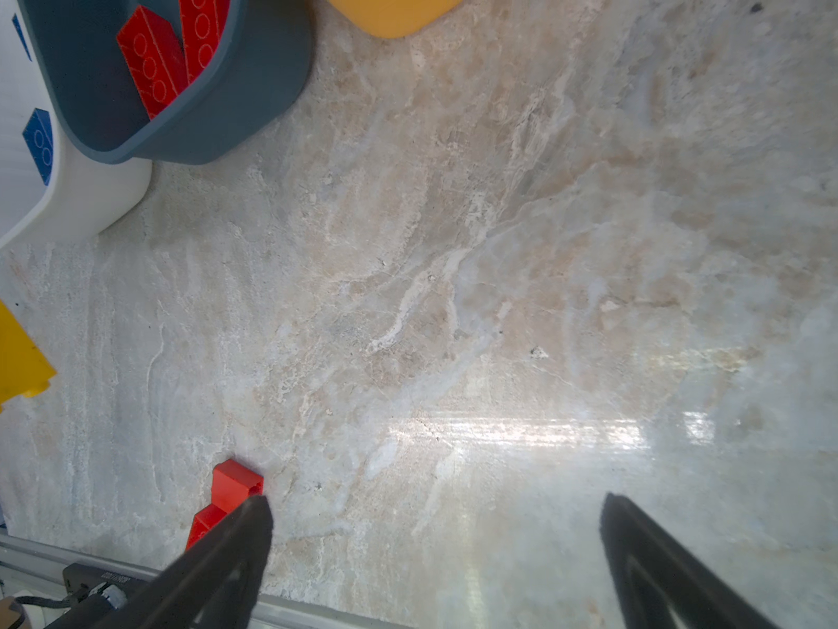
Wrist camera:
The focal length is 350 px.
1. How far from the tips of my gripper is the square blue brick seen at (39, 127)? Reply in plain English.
About 43.1 cm.
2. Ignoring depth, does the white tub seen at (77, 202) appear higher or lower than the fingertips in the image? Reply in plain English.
In the image, the white tub seen at (77, 202) appears higher than the fingertips.
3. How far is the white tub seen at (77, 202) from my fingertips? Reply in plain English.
Estimated at 32.2 cm.
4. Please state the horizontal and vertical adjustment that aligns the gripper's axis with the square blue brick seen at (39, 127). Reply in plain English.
The gripper should go 32.6 cm to the left and 8.7 cm up.
